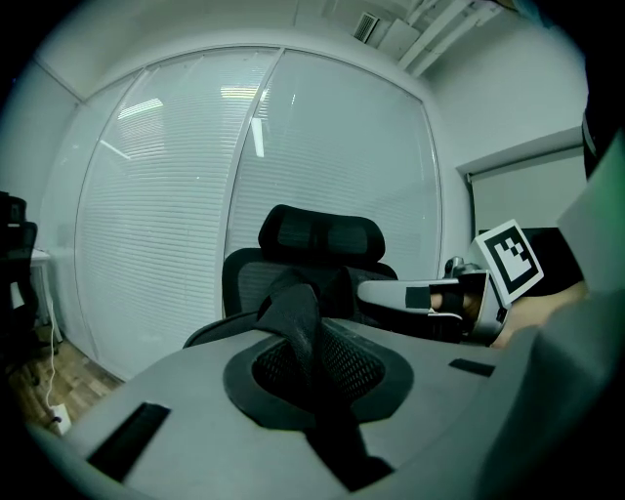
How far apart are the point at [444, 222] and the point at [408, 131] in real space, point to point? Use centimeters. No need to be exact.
66cm
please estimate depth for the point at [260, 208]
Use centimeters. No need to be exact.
Depth: 56cm.
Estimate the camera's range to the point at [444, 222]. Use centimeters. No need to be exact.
I'd say 79cm.
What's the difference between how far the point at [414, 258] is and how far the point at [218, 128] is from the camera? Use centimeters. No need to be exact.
Close to 25cm.
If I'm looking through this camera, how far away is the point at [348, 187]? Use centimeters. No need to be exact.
64cm, roughly.
